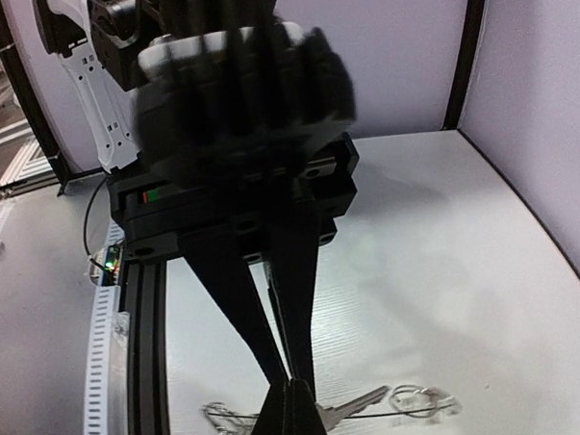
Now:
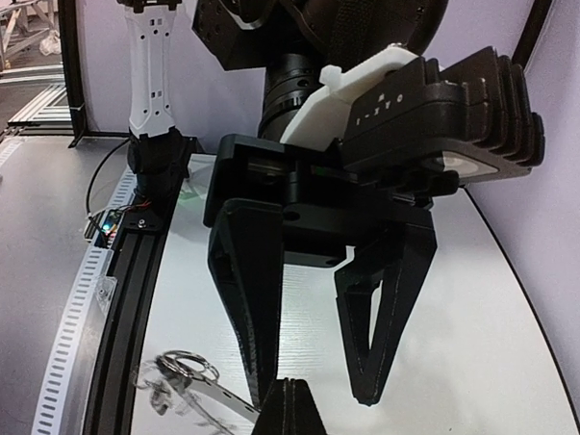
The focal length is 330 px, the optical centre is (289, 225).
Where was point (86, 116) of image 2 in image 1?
[65, 161]
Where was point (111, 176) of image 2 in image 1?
[102, 213]
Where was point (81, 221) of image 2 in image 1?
[84, 265]
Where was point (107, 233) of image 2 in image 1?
[111, 270]
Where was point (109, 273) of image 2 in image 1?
[120, 309]
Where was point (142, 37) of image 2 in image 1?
[80, 77]
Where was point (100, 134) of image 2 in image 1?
[84, 174]
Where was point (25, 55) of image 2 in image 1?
[2, 113]
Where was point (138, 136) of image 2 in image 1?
[109, 171]
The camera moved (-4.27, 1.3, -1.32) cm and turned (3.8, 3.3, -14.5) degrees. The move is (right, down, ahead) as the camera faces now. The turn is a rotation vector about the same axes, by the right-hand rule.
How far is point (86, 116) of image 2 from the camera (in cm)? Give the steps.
Same point in image 1: (65, 161)
Lens distortion: too large to triangulate
Estimated depth ≈ 65.8 cm
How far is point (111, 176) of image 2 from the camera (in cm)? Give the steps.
Same point in image 1: (102, 213)
Lens distortion: too large to triangulate
Estimated depth ≈ 59.8 cm
